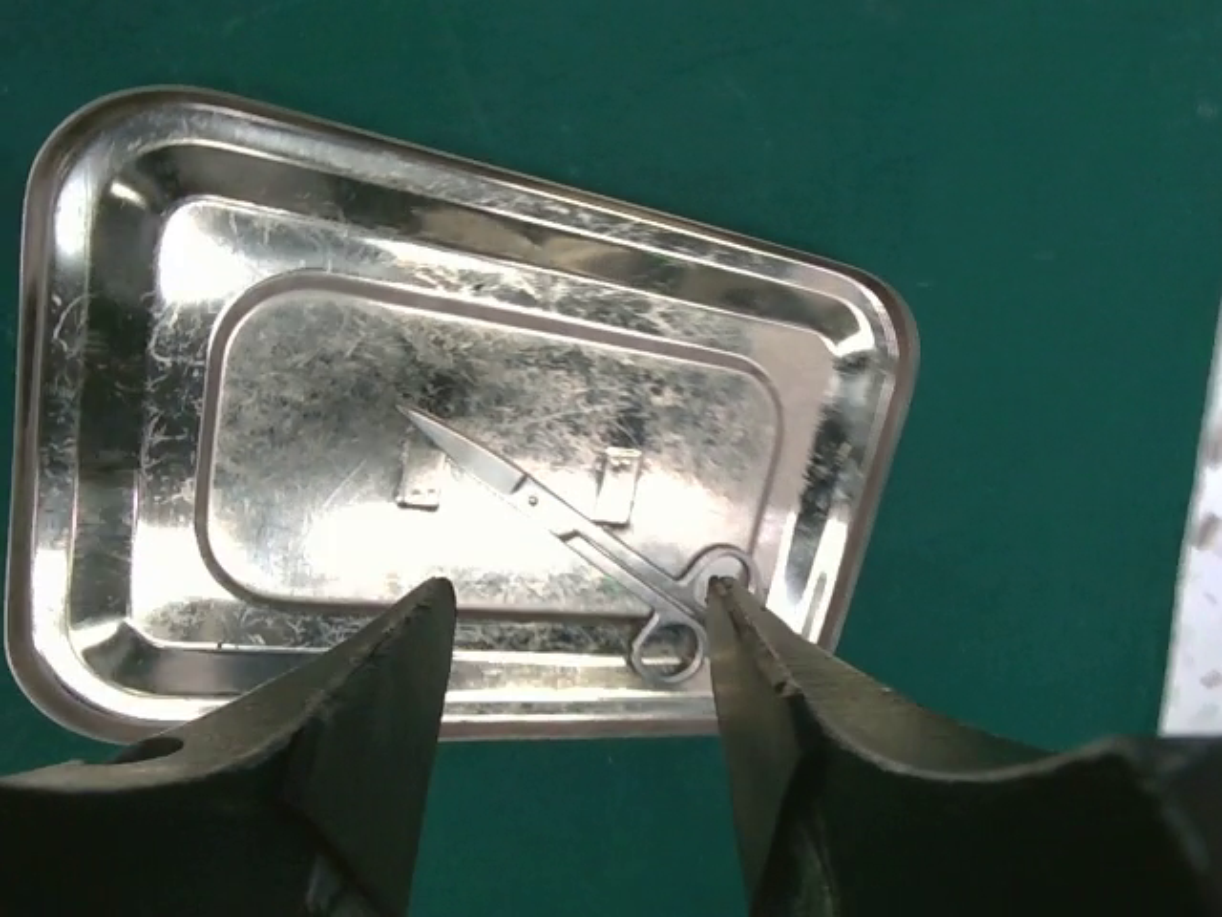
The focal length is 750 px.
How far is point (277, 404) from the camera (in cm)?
19.6
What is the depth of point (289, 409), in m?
0.20
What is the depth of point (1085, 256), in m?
0.28
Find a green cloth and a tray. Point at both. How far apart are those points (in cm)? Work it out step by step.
Green cloth: pixel (1012, 157), depth ≈ 25.7 cm
Tray: pixel (256, 281), depth ≈ 18.7 cm
Difference across the image ≈ 23.6 cm
Depth difference = 25.7 - 18.7 = 7.0 cm
Straight-line distance = √(difference across the image² + depth difference²) = √(23.6² + 7.0²) = 24.6 cm
